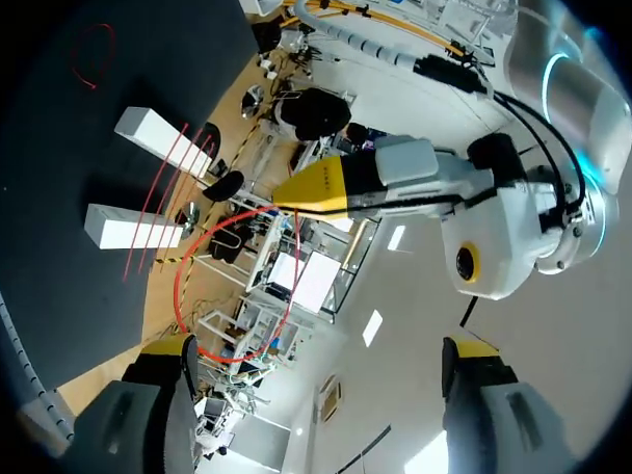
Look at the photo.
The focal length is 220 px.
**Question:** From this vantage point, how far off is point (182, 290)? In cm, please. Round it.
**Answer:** Roughly 209 cm from the viewpoint.

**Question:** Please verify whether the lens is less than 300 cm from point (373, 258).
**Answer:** no

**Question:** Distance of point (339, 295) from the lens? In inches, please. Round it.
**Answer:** Its depth is about 251 in.

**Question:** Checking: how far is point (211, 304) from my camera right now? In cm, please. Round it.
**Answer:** About 302 cm from the camera.

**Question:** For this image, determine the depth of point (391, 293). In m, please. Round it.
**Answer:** It's 3.60 m away.

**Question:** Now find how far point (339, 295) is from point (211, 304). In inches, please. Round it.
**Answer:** Roughly 164 in.

